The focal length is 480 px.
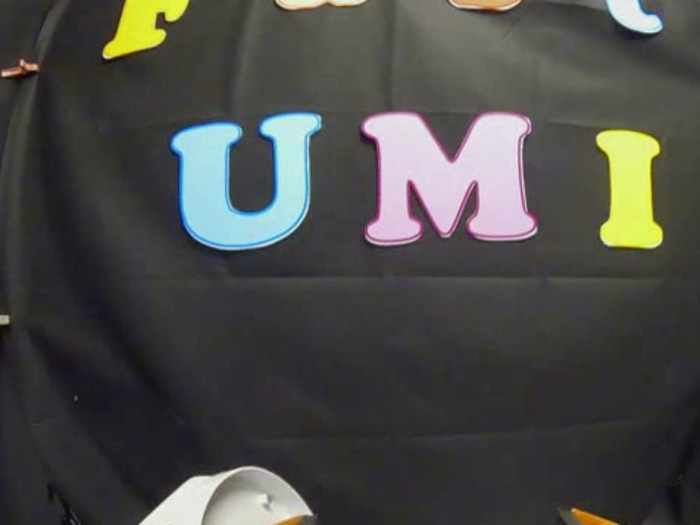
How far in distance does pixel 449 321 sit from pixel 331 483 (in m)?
0.505

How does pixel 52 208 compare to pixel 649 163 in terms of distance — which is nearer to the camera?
pixel 649 163

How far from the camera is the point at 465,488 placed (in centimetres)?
97.0

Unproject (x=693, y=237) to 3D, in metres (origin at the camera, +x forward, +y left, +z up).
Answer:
(0.952, -0.816, 0.097)

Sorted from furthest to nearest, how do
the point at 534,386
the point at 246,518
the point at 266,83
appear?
the point at 266,83
the point at 534,386
the point at 246,518

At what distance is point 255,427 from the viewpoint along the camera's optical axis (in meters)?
1.008

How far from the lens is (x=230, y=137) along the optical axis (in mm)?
1066

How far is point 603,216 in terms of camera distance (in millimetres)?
971

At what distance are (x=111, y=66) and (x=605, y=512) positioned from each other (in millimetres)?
1962

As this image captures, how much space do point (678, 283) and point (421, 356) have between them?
0.649 meters

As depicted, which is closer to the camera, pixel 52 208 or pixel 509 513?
pixel 509 513

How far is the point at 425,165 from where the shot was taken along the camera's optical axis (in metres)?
1.013

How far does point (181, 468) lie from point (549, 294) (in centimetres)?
100.0

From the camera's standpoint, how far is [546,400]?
37.52 inches

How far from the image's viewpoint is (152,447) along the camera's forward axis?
1.061m

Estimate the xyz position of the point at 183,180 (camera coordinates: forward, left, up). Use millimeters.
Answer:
(1064, 392, 224)

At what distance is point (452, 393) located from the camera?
0.968 metres

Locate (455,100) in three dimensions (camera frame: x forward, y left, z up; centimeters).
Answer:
(103.8, -22.3, 43.3)

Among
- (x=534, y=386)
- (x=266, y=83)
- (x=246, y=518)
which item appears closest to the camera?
(x=246, y=518)

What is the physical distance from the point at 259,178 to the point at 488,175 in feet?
1.634

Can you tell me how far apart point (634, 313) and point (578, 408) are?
283 mm

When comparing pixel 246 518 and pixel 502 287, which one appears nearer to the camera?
pixel 246 518

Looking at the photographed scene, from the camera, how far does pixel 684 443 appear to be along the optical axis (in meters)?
0.948
